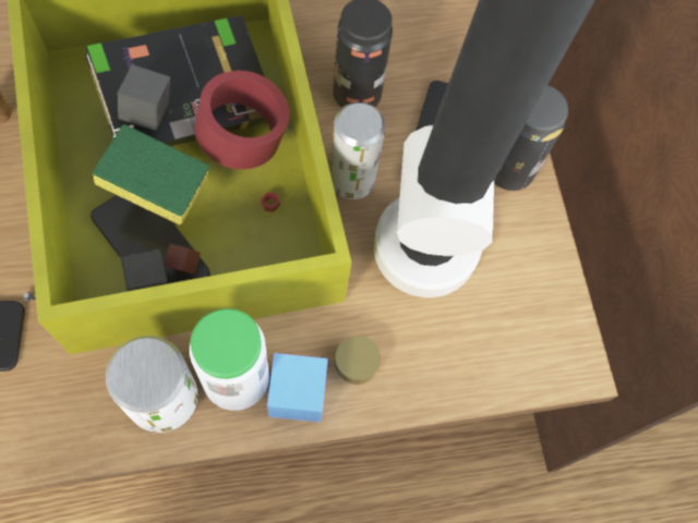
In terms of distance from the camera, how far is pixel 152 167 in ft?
2.879

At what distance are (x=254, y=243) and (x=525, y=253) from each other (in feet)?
1.019

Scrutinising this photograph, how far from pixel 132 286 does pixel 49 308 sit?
9.6 cm

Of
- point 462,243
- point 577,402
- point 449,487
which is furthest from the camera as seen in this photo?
point 449,487

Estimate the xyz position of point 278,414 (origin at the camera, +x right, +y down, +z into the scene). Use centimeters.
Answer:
(-7.3, 15.8, 86.5)

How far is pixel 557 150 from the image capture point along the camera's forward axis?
132.5 centimetres

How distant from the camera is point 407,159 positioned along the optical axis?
81.7 cm

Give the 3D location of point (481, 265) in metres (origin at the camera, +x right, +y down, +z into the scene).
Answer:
(0.152, 0.004, 0.958)

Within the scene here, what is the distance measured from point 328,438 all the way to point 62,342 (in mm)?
290

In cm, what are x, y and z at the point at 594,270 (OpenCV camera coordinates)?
(36.4, 1.4, 124.2)

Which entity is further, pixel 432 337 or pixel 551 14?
pixel 432 337

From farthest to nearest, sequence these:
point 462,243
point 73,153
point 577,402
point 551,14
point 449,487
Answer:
point 449,487, point 73,153, point 577,402, point 462,243, point 551,14

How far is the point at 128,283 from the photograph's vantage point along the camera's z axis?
0.860 m

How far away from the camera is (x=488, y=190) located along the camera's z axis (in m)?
0.766

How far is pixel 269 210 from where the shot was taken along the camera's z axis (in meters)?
0.962

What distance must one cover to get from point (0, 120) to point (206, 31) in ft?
0.865

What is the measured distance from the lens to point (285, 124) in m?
0.907

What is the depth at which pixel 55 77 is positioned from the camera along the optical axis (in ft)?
3.321

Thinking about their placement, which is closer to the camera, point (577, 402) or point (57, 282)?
point (57, 282)

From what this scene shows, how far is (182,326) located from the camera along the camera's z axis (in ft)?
2.912

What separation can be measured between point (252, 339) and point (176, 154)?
0.244 metres

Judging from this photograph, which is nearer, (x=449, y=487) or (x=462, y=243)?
(x=462, y=243)

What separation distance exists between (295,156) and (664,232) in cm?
45.7
